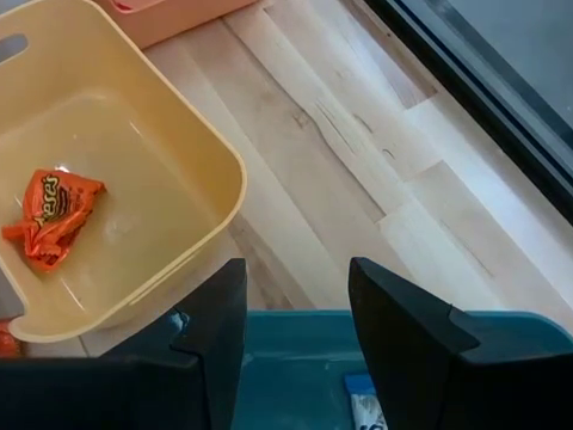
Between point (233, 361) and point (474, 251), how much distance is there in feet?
0.885

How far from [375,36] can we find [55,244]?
12.94 inches

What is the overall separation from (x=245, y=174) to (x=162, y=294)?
109mm

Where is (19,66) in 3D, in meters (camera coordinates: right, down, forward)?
(-0.189, -0.105, 0.264)

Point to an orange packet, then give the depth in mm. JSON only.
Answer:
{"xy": [53, 215], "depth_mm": 253}

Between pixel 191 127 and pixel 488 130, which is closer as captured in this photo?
pixel 191 127

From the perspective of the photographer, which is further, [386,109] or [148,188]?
[386,109]

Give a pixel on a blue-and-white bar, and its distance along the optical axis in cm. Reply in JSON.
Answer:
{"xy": [364, 404], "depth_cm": 24.4}

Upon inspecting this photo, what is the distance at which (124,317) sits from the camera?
22.9 centimetres

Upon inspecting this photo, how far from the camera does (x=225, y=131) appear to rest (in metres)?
0.319

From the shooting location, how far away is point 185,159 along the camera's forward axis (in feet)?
0.922

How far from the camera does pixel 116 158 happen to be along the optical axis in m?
0.294

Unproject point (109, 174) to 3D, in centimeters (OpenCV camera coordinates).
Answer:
(-13.4, -3.0, 28.8)

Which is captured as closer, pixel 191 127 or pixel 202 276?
pixel 191 127

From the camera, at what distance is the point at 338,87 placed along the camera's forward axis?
1.138ft

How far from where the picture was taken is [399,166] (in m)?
0.323

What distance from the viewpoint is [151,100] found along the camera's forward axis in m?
0.266

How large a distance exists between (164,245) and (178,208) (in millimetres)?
30

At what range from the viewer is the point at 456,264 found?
0.975 feet
